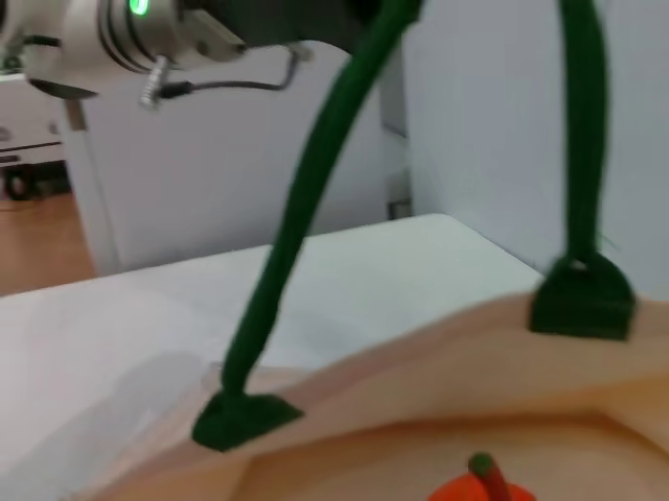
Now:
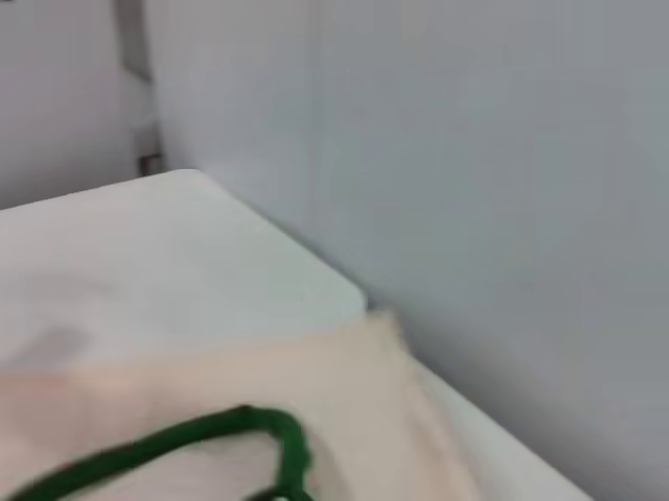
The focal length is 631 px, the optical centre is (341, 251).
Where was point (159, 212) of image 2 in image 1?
[413, 253]
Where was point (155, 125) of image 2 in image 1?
[406, 174]
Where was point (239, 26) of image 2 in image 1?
[512, 74]
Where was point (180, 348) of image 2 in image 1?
hidden
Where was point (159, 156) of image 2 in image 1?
[408, 201]
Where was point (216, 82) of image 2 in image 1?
[479, 130]
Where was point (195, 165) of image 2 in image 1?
[444, 210]
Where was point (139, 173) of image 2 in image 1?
[389, 218]
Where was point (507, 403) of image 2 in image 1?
out of view
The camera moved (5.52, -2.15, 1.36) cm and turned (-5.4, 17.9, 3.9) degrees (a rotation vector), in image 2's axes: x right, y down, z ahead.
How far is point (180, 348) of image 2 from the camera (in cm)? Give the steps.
Same point in image 1: hidden, so can't triangulate
Depth ≈ 49.2 cm
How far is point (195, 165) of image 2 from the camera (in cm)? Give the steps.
Same point in image 1: (444, 210)
Lens distortion: small
Without the rotation = (444, 210) rotated by (5.4, -17.9, -3.9) degrees = (240, 149)
Shift in x = 240 − 195 = 45 px
Pixels from centre = 240 − 341 = -101 px
Depth = (focal length × move right − pixels from centre × move ahead) ÷ shift = (631 × 5.52 − (-101) × 1.36) ÷ 45 = (3483.12 − (-137.36)) ÷ 45 = 3620.48 ÷ 45 = 80.5 cm
